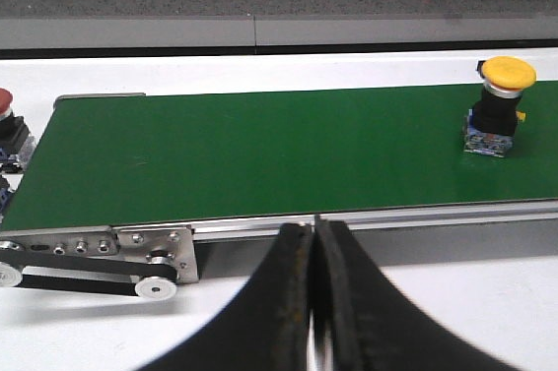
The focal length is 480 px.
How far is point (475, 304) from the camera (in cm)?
37.1
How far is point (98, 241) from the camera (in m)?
0.330
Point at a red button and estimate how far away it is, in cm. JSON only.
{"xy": [4, 97], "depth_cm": 42.6}
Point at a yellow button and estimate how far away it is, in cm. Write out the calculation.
Pixel: (505, 71)
Edges: (482, 72), (535, 72)
Apparent size = 535 - 482 = 53 px
Real size ~ 3.7 cm
Distance from the camera = focal length * real size / apparent size = 480 * 3.7 / 53 = 33.5 cm
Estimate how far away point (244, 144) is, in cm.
39.8
